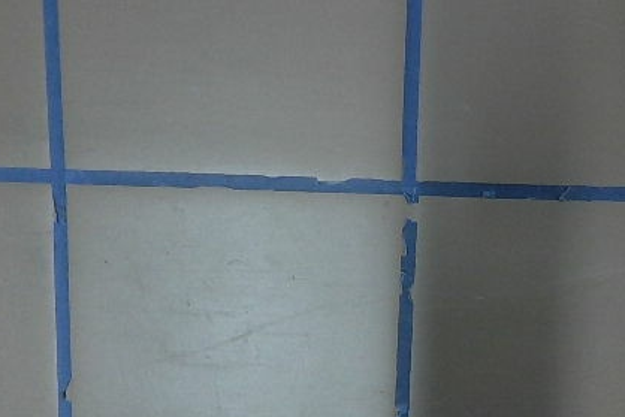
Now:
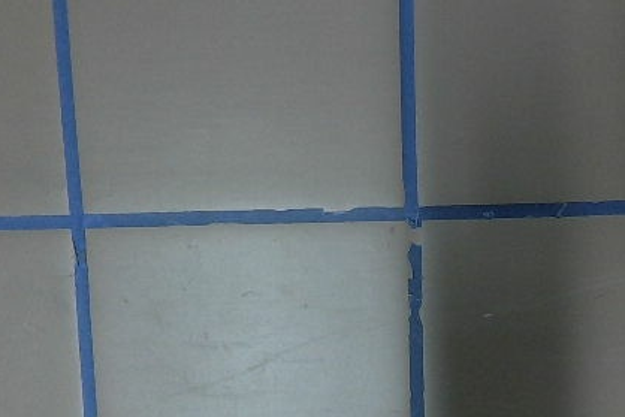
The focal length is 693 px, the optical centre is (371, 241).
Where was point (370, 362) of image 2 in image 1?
[356, 339]
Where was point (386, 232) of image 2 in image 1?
[381, 206]
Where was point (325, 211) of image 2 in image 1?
[318, 180]
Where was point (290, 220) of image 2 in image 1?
[282, 188]
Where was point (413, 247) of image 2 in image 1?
[408, 223]
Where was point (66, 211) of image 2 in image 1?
[47, 164]
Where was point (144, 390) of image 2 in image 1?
[121, 356]
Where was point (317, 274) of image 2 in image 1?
[307, 245]
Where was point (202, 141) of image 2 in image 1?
[193, 99]
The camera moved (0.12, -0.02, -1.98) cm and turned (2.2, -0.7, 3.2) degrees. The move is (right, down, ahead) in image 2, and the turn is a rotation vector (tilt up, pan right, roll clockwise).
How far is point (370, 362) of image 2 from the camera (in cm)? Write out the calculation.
Same point in image 1: (356, 339)
Lens distortion: small
With the camera's turn undone = (356, 339) rotated by (-2.2, 0.7, -3.2) degrees = (371, 367)
Parallax in y = 367 - 362 = 5 px, too small to triangulate
Estimated depth: about 49.9 cm
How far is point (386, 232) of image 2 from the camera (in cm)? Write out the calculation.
Same point in image 1: (381, 206)
Lens distortion: small
With the camera's turn undone = (381, 206) rotated by (-2.2, 0.7, -3.2) degrees = (388, 232)
Parallax in x = 388 - 386 = 2 px, too small to triangulate
Estimated depth: about 48.8 cm
